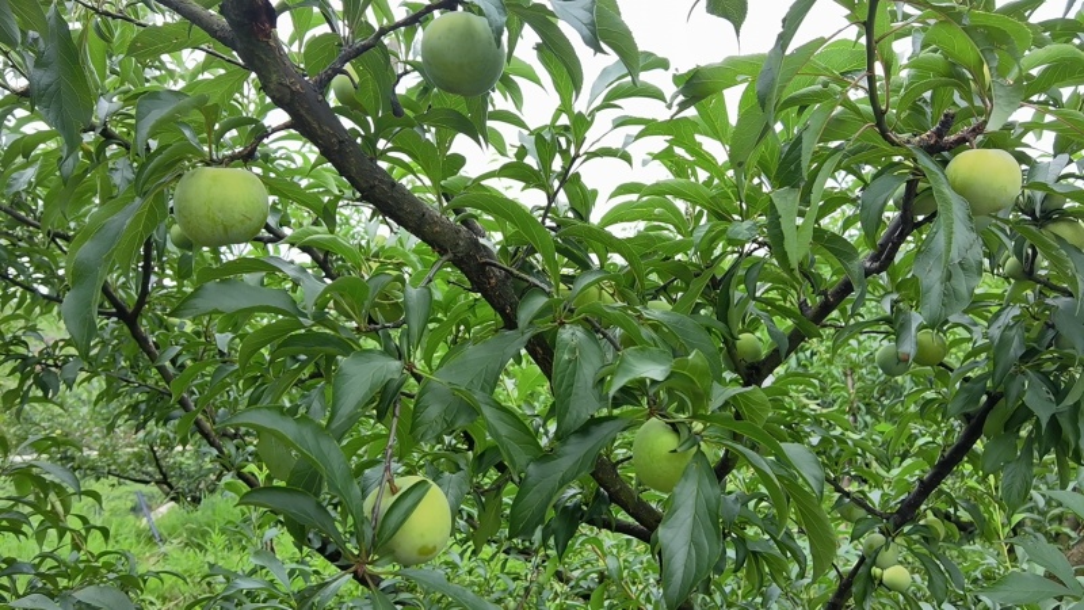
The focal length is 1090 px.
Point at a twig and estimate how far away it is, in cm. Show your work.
Location: (254, 145)
Endpoints: (221, 164), (292, 121)
Size in the image = sqrt((292 - 221)^2 + (164 - 121)^2) = 83 px
Physical size ≈ 4.6 cm
Distance = focal length * physical size / size in the image = 1090 * 4.6 / 83 = 60.4 cm
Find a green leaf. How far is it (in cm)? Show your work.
Location: (309, 450)
Endpoints: (252, 408), (363, 499)
Size in the image = sqrt((363 - 252)^2 + (499 - 408)^2) = 144 px
Physical size ≈ 7.3 cm
Distance = focal length * physical size / size in the image = 1090 * 7.3 / 144 = 55.3 cm
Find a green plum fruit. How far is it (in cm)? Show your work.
Location: (220, 205)
Endpoints: (174, 204), (268, 208)
Size in the image = sqrt((268 - 174)^2 + (208 - 204)^2) = 94 px
Physical size ≈ 5.4 cm
Distance = focal length * physical size / size in the image = 1090 * 5.4 / 94 = 62.6 cm
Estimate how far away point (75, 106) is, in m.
0.589
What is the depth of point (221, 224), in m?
0.619
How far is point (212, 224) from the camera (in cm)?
61.7
